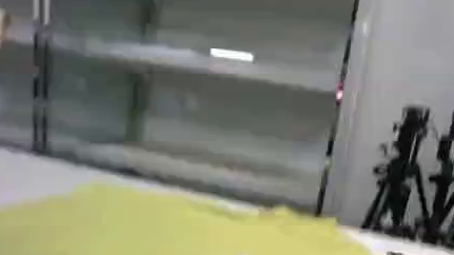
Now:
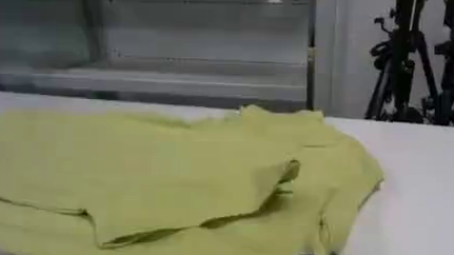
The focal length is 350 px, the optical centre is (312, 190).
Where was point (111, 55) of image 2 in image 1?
[145, 137]
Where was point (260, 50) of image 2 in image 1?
[277, 153]
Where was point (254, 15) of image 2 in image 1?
[278, 125]
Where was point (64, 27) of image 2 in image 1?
[114, 109]
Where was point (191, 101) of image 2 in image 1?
[206, 186]
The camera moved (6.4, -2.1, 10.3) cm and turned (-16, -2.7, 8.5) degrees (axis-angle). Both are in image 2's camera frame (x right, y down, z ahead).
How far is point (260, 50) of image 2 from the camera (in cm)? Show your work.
In image 1: (277, 153)
Lens distortion: small
Without the rotation = (277, 153) rotated by (16, 2.7, -8.5) degrees = (279, 54)
Shift in x = 279 - 260 = 19 px
Pixels from centre = 279 - 312 = -33 px
Depth = (focal length * move right - pixels from centre * move ahead) / shift = (350 * 6.4 - (-33) * 10.3) / 19 = (2240 - (-339.9)) / 19 = 2579.9 / 19 = 135.8 cm
